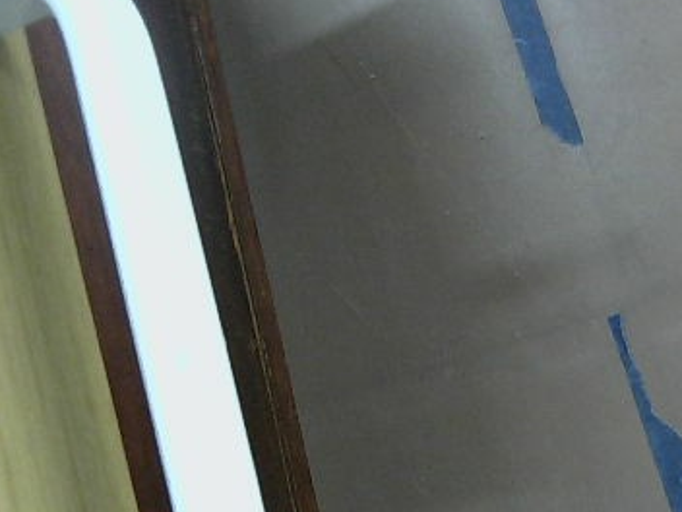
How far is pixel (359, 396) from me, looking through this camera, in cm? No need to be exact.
30 cm

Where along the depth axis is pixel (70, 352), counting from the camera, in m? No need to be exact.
0.17 m

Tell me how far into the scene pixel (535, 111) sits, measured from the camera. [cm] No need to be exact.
27 cm

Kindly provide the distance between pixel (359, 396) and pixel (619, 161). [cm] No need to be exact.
11 cm

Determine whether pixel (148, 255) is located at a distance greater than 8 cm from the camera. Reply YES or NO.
YES

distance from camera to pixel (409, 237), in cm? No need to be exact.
29 cm

